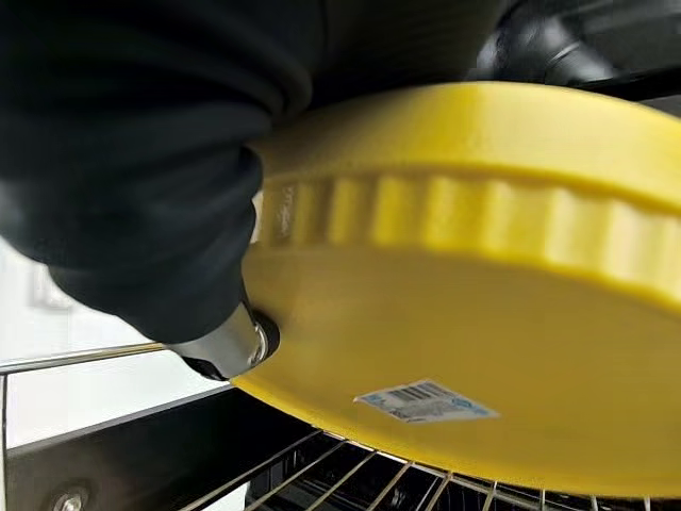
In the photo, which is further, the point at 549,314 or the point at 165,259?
the point at 549,314

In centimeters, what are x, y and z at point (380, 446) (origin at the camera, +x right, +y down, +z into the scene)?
(3.6, 10.8, 20.9)

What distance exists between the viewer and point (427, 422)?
17.9 cm

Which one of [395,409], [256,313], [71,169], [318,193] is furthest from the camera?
[395,409]

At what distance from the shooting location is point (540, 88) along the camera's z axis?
6.4 centimetres

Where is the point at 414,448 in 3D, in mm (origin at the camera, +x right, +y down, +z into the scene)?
(55, 105, 202)

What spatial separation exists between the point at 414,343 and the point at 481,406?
0.057m

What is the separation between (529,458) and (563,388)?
83mm

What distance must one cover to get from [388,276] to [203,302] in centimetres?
4.5

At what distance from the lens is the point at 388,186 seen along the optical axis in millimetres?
68

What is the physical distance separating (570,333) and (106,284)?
0.108 m

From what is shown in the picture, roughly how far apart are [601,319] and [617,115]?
0.044 meters

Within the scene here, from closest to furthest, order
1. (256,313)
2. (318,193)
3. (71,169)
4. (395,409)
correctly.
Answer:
1. (71,169)
2. (318,193)
3. (256,313)
4. (395,409)

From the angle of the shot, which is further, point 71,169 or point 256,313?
point 256,313

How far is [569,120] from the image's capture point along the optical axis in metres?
0.061

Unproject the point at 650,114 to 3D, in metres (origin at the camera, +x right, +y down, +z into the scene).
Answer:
(0.061, -0.030, 0.062)

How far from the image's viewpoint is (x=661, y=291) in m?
0.060

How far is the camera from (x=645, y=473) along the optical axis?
0.136 meters

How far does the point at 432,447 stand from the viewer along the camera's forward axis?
198 millimetres

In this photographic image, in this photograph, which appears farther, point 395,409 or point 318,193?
point 395,409

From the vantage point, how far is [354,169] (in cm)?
7.1

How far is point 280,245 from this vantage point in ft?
0.272

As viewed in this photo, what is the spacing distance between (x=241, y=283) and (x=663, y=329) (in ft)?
0.329
